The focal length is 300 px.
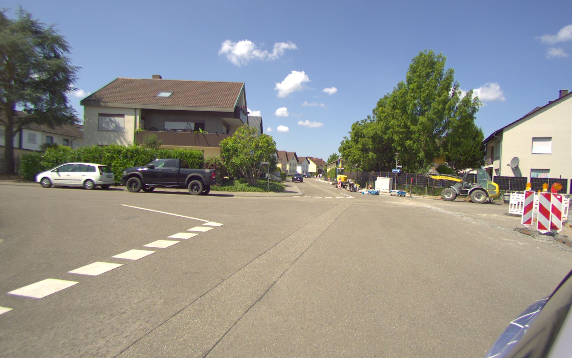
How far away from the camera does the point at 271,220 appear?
8728 millimetres

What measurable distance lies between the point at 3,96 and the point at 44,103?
2983mm

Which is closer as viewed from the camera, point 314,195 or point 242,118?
point 314,195

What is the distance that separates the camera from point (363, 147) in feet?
112

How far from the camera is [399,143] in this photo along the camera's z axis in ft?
101

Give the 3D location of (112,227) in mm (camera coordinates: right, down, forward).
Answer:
(-4127, 1208, 7176)

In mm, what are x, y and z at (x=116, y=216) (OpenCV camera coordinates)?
(-4872, 1141, 8687)

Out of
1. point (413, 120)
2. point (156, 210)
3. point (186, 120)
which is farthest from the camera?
point (413, 120)

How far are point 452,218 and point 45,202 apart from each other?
50.3ft

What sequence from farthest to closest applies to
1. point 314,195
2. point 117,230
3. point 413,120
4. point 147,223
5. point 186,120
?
point 413,120, point 186,120, point 314,195, point 147,223, point 117,230

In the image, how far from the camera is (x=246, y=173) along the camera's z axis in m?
27.0

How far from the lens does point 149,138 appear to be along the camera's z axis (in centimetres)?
2280

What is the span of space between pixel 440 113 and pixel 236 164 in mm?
19601

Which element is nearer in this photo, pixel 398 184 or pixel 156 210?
pixel 156 210

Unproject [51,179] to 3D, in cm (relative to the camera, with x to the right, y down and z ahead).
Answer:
(-1402, 20, 1798)

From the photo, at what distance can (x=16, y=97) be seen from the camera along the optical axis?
2262cm

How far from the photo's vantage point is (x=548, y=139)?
1036 inches

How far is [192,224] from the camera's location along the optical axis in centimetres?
765

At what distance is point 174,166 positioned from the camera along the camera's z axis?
17335 millimetres

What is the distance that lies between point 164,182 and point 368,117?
1430 inches

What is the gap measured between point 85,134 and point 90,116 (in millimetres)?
1628

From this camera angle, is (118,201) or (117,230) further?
(118,201)

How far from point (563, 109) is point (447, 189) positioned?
14.0 m
